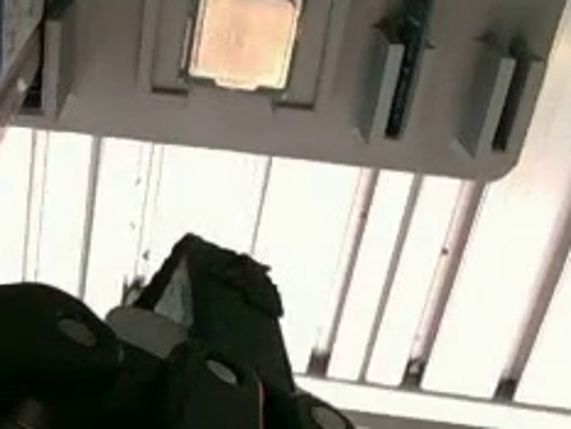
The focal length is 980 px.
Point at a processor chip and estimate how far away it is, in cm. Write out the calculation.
Position in the image: (243, 20)
Opposite edges: (191, 26), (295, 43)
Apparent size = √((295 − 191)² + (43 − 26)²) = 105 px
True size ≈ 3.4 cm
Depth = focal length × true size / apparent size = 980 × 3.4 / 105 = 31.7 cm
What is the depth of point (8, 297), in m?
0.115
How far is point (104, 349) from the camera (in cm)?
11.6
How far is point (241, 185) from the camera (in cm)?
36.3
